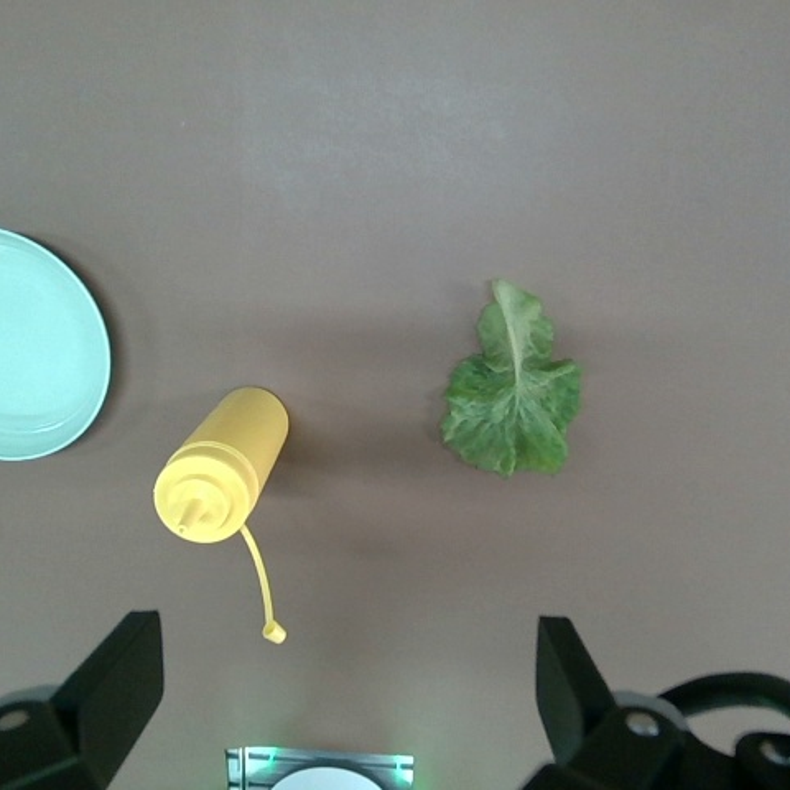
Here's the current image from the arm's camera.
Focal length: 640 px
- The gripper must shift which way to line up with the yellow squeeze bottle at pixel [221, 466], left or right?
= left
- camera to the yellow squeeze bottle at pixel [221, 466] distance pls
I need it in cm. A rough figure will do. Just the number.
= 40
